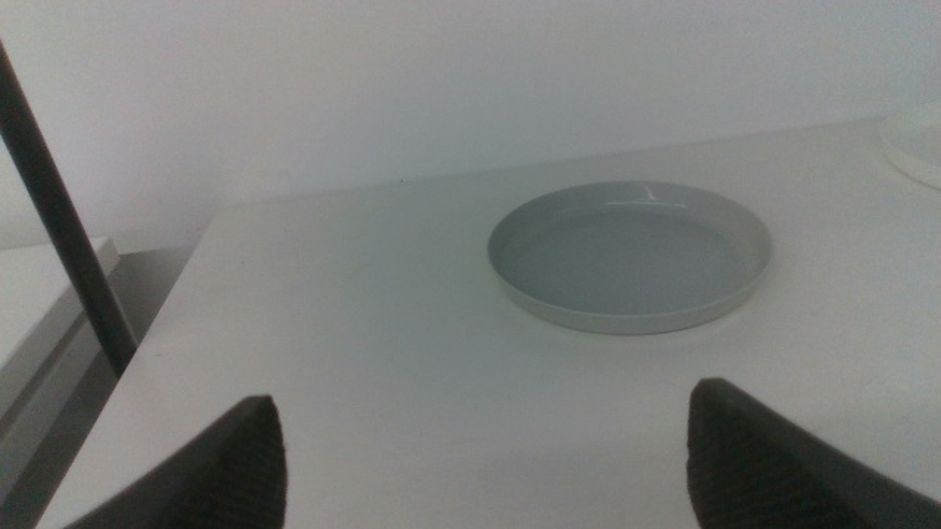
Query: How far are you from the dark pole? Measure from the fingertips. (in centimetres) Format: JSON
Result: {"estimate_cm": 37.0}
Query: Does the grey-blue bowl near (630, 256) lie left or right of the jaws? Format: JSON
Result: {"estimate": "right"}
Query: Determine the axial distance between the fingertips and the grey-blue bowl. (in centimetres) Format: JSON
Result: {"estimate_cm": 34.6}
